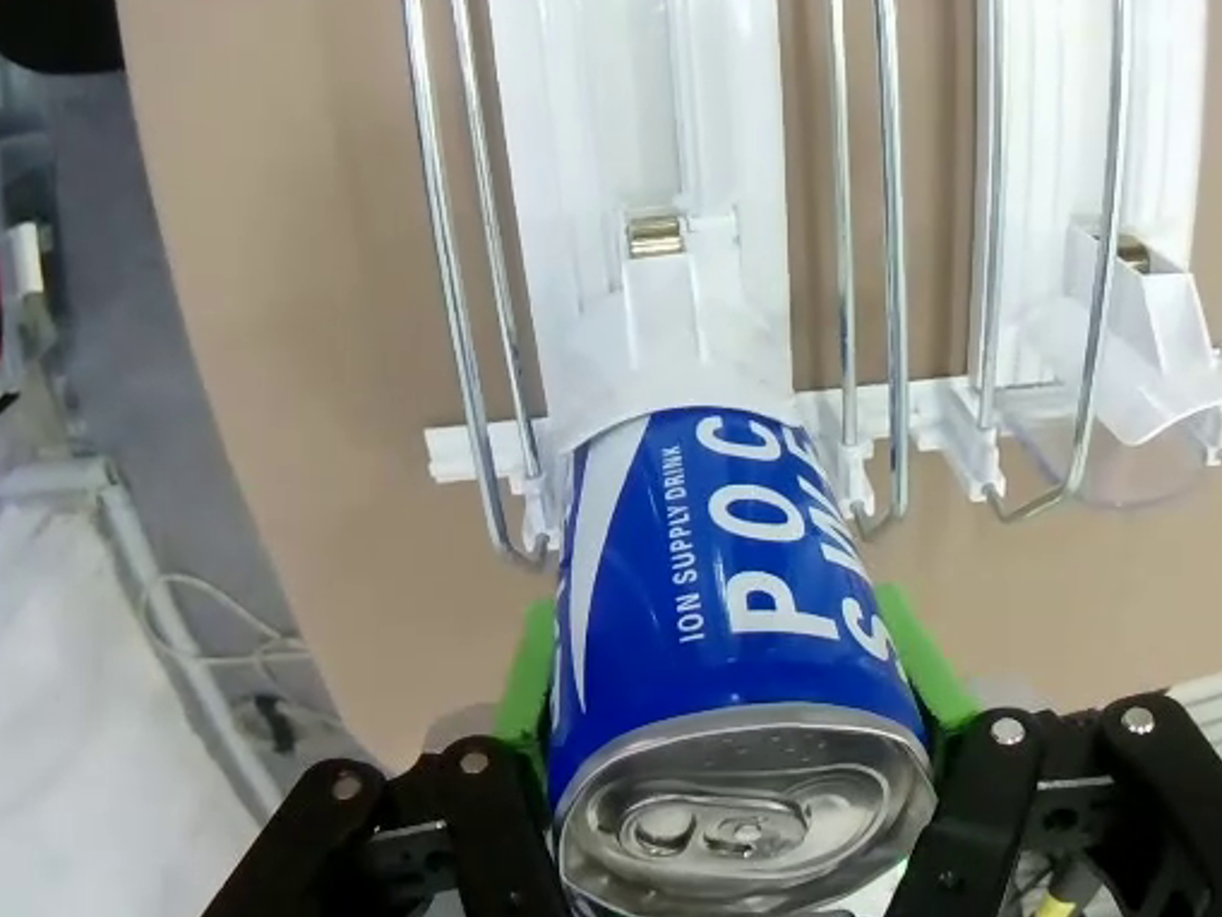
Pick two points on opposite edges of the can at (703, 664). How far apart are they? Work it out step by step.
Actual size: about 4.5 cm
Opposite edges: (555, 664), (896, 664)
Size in the image = 896 - 555 = 341 px
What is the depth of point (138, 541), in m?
1.279
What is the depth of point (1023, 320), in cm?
22.1
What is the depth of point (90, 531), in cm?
122.9
